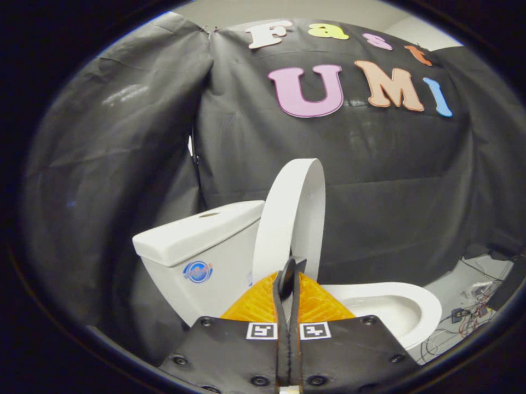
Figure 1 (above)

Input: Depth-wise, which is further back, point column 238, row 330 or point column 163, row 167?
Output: point column 163, row 167
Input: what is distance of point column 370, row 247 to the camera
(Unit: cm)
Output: approx. 63.9 cm
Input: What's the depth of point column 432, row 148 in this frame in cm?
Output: approx. 52.1 cm
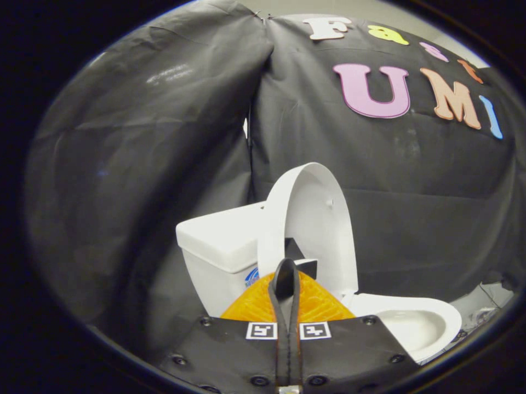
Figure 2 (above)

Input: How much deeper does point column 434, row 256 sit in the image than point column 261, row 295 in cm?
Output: approx. 35.8 cm
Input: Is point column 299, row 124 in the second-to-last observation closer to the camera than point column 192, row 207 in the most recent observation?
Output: no
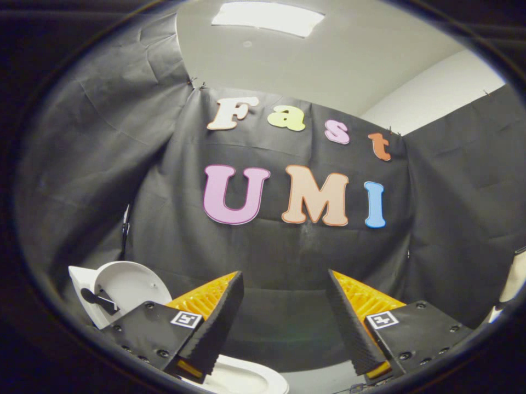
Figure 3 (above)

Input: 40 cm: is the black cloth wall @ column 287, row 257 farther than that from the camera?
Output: yes
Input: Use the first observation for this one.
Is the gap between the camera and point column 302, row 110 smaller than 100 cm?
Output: yes
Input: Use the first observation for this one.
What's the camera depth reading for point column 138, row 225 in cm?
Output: approx. 40.9 cm
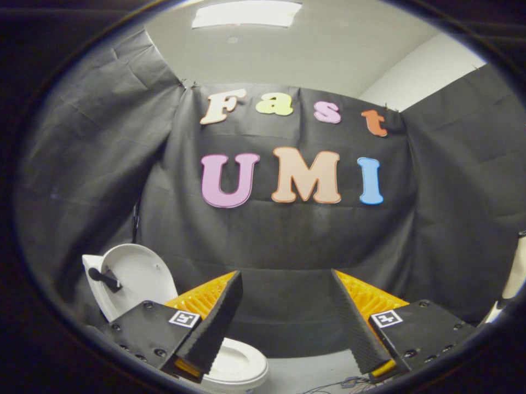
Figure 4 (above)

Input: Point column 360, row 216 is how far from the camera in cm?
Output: approx. 79.1 cm
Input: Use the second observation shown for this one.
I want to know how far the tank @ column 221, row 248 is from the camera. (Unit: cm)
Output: approx. 16.7 cm
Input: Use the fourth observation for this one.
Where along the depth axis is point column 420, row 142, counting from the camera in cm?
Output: approx. 85.5 cm
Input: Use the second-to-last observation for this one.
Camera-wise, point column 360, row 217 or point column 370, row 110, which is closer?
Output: point column 360, row 217
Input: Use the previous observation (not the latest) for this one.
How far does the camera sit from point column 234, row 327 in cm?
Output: approx. 57.0 cm
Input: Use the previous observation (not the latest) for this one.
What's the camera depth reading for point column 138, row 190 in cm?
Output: approx. 72.9 cm
